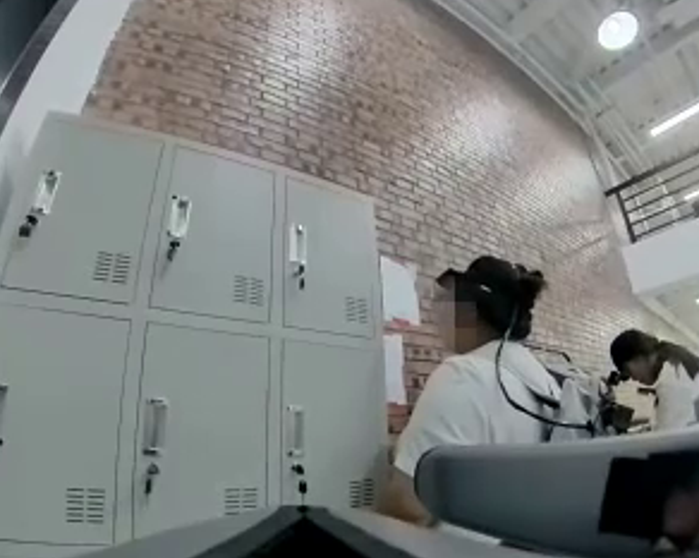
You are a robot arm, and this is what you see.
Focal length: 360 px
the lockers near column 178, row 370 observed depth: 611 mm.
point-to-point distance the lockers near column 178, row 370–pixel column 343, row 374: 376 mm.
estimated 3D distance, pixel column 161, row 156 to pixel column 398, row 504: 890 mm.
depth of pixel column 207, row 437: 594 mm.
